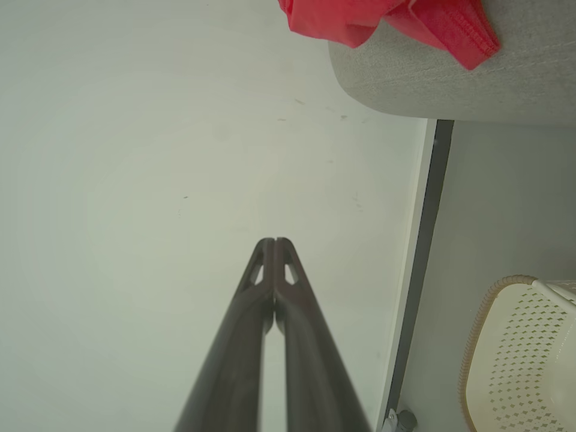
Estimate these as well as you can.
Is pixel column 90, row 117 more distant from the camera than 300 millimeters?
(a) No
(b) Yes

(b)

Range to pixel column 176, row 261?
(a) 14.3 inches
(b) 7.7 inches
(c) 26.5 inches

(c)

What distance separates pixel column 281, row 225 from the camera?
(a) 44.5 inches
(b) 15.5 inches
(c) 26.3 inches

(c)

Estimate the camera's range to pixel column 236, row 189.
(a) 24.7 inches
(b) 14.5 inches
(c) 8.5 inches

(a)

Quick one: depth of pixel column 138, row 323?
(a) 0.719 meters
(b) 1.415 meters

(a)

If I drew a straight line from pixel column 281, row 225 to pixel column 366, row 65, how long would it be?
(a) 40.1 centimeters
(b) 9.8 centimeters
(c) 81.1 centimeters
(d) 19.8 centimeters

(a)

